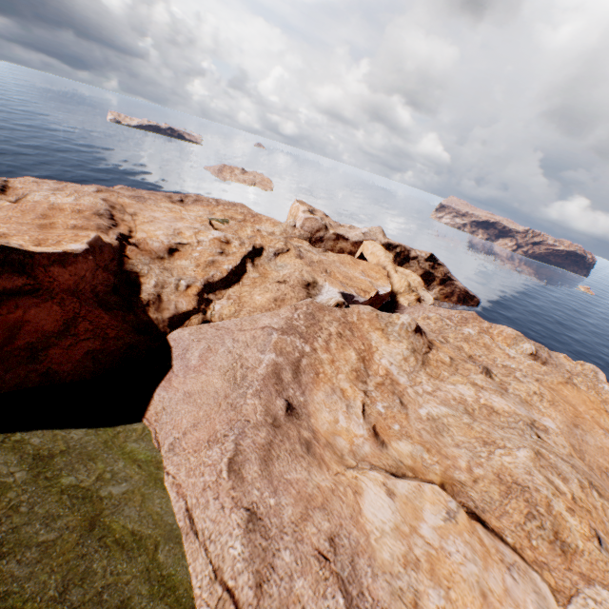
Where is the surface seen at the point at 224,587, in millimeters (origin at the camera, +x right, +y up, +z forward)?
(-2932, -10321, 11102)

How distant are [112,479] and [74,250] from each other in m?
14.3

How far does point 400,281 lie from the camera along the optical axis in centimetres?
5681

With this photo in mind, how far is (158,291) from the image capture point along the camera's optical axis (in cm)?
2814

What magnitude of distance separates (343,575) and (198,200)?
203 ft

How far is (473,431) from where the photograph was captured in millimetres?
22562

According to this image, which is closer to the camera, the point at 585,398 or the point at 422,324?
the point at 585,398

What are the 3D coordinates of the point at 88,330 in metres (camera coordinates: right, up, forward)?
(-13.79, -1.67, 19.39)

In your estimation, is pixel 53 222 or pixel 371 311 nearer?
pixel 53 222

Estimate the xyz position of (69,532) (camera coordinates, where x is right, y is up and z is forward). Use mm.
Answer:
(-8239, -8005, 10695)

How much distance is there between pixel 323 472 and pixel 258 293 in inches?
853

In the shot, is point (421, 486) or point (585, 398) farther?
point (585, 398)

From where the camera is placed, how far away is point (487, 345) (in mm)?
38781

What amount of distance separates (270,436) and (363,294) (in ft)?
97.6

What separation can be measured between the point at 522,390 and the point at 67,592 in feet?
114

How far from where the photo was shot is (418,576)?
13039 millimetres

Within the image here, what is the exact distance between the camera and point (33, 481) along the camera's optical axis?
11.7 m

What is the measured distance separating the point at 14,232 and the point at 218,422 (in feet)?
58.6

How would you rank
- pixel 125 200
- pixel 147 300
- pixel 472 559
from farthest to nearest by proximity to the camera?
pixel 125 200 → pixel 147 300 → pixel 472 559

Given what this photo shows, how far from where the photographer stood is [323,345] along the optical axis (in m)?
26.0

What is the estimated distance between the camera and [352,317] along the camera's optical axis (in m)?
32.2

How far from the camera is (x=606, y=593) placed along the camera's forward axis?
14.4 meters

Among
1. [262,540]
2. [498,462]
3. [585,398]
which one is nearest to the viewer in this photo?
[262,540]
